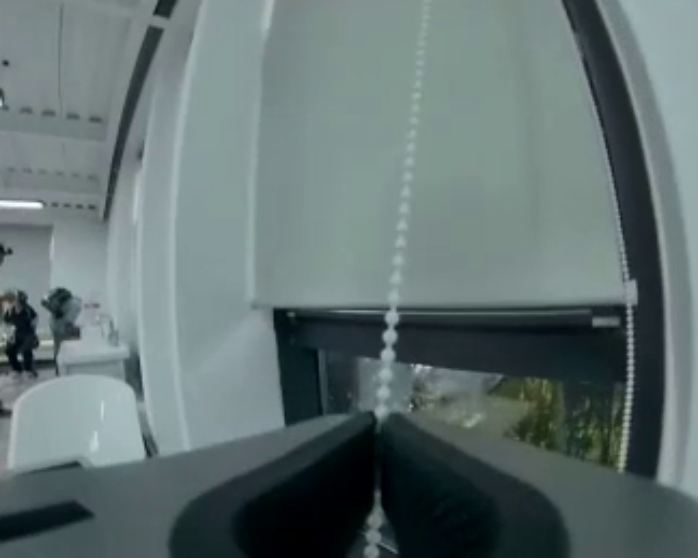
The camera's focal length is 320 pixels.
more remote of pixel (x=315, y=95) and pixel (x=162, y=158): pixel (x=162, y=158)
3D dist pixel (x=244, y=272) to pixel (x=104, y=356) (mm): 1879
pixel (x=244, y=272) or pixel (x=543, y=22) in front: pixel (x=543, y=22)
